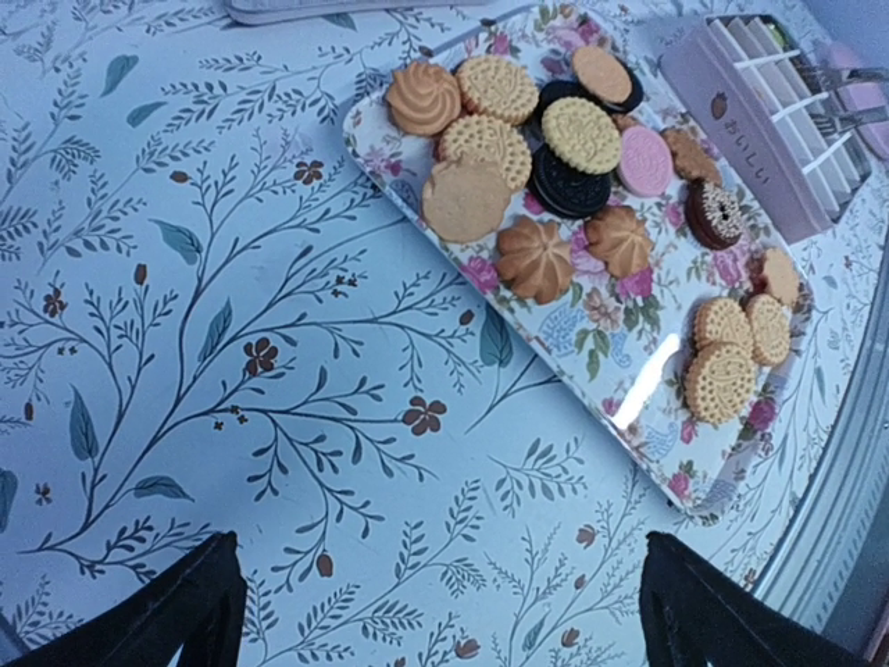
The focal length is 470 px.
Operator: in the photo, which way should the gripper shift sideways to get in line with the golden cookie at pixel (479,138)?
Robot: right
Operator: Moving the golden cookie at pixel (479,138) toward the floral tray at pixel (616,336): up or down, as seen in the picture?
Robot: down
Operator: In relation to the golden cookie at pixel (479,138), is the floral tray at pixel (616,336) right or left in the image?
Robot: right
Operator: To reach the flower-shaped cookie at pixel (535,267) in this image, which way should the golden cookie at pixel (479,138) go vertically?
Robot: down
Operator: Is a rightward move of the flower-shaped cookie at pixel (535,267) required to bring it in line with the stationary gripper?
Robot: no
